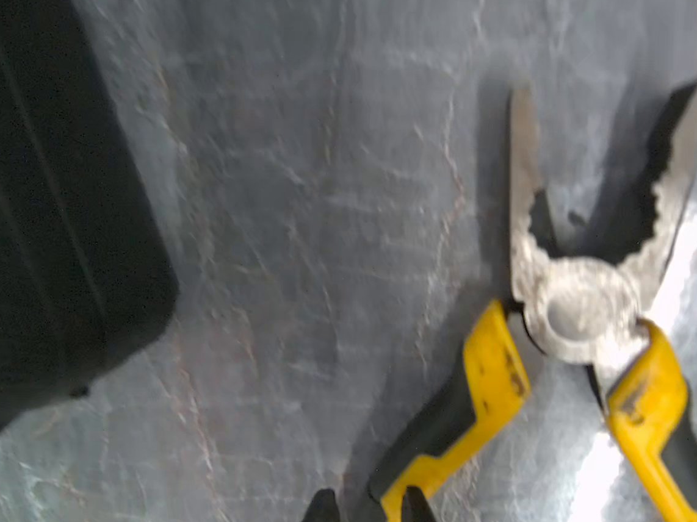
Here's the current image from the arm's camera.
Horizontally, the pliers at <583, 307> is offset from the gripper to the right.
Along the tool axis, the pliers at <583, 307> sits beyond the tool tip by 1.1 cm.
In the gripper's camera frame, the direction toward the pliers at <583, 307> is up.
